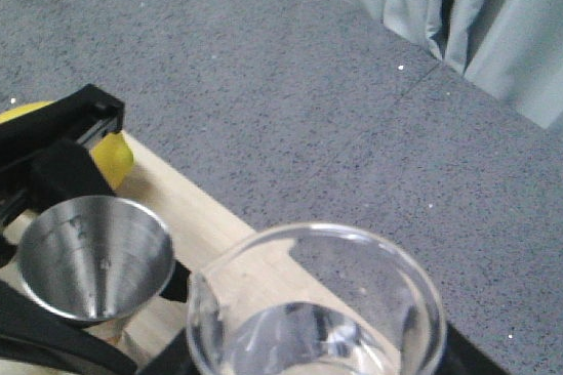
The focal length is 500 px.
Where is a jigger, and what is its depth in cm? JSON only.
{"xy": [96, 255], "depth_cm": 17.9}
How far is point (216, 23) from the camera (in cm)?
50.0
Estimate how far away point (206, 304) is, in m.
0.104
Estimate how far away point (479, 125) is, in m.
0.507
